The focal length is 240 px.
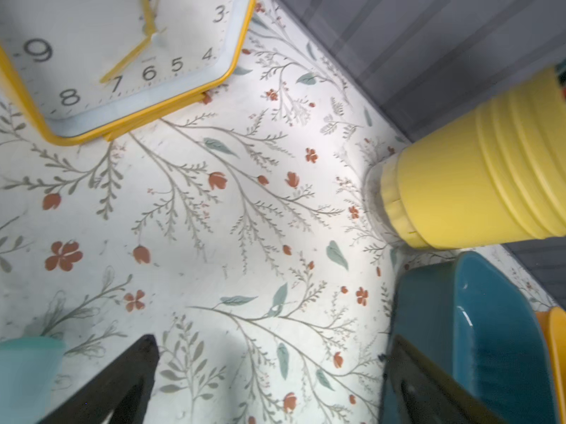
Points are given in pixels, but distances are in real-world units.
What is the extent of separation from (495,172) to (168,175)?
0.232 meters

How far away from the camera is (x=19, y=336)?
0.113 m

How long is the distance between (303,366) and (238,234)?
0.110m

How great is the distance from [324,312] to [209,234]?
118mm

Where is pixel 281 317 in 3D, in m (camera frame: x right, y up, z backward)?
(-0.001, -0.078, -0.188)

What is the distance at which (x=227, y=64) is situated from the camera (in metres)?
0.197

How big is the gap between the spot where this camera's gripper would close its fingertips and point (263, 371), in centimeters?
9.5

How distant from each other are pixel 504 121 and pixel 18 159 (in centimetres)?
30.9

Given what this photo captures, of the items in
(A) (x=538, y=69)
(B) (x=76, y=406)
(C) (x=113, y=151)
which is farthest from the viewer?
(A) (x=538, y=69)

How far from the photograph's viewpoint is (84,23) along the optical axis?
0.344ft

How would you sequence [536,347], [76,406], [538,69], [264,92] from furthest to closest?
[538,69] → [536,347] → [264,92] → [76,406]

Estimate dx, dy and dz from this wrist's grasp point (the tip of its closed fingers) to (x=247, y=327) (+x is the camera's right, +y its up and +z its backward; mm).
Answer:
(-21, -28, -77)

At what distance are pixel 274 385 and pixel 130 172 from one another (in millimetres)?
174

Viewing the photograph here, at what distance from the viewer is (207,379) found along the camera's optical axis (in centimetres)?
15.1

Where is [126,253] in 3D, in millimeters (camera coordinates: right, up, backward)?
(-99, -24, -145)

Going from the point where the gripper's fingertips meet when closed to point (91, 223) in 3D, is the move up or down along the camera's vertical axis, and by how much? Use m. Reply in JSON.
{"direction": "up", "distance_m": 0.044}

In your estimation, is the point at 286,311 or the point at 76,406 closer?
the point at 76,406

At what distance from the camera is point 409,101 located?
0.366 metres

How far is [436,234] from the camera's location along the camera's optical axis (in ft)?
0.733

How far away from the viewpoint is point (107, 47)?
0.398 feet

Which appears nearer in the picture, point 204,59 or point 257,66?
point 204,59

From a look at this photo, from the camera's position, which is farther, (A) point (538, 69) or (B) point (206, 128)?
(A) point (538, 69)

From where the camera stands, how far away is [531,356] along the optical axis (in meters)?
0.261

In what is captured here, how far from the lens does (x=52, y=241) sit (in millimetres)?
128

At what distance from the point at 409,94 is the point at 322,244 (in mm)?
272

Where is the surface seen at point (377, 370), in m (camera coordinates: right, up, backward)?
(0.087, -0.137, -0.223)

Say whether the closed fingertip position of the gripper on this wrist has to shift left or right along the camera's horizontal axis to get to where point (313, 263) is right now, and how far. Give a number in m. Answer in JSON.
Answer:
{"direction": "right", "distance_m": 0.032}
